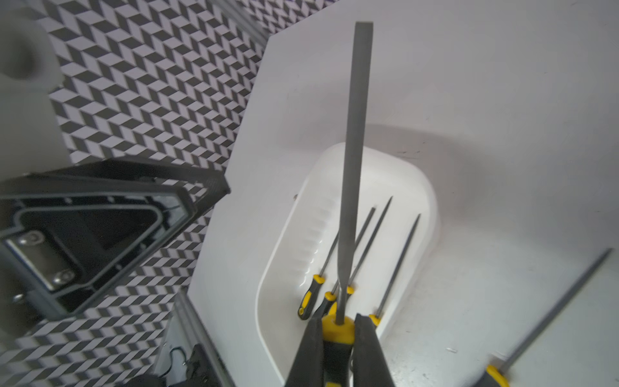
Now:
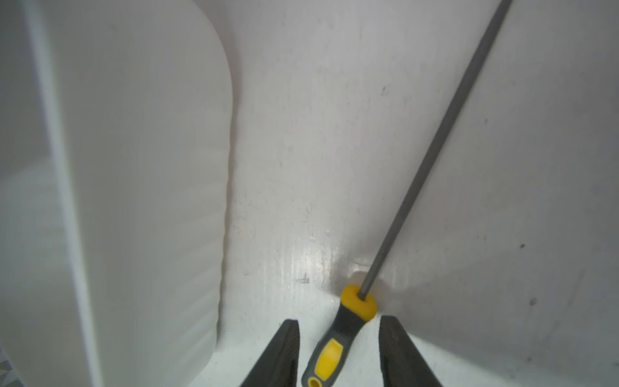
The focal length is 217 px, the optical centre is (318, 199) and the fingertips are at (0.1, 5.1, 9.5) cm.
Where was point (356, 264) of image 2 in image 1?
[496, 354]
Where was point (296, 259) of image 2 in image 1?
[450, 336]
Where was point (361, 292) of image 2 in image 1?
[500, 371]
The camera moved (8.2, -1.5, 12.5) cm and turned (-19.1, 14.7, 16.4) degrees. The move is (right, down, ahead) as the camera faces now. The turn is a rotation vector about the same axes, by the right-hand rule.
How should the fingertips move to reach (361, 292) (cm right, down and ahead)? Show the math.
In image 1: (500, 371)
Lens distortion: small, but non-square pixels can throw off triangulation
Depth ≈ 9.8 cm
Right of the camera ≈ 1.9 cm
Down from the camera ≈ 3.9 cm
From the fingertips = (right, down, depth) - fingertips = (1.9, 3.9, 9.8) - (0.1, 5.1, 9.5) = (1.8, -1.2, 0.3) cm
Would the fingertips close on that exact spot? maybe
